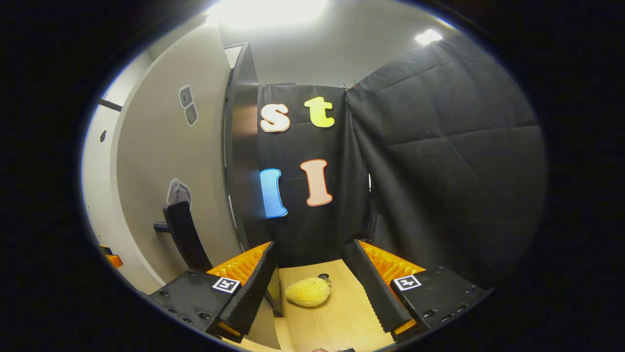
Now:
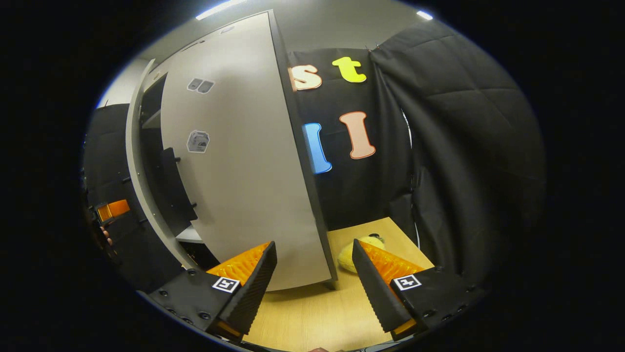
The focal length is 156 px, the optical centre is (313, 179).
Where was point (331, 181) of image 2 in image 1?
[286, 225]
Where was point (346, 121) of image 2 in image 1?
[307, 168]
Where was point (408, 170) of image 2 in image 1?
[363, 217]
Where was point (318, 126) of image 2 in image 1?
[278, 172]
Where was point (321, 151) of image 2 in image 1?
[278, 197]
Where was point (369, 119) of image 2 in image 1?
[329, 167]
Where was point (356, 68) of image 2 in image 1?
[327, 111]
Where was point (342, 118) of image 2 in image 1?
[302, 165]
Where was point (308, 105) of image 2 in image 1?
[272, 149]
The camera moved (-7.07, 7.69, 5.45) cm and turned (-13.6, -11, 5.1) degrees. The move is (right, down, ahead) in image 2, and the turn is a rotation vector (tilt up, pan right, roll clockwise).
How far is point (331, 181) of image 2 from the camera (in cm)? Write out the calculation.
Same point in image 1: (286, 225)
Lens distortion: too large to triangulate
Estimated depth ≈ 88.0 cm
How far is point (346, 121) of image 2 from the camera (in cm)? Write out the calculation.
Same point in image 1: (307, 168)
Lens distortion: too large to triangulate
Estimated depth ≈ 81.4 cm
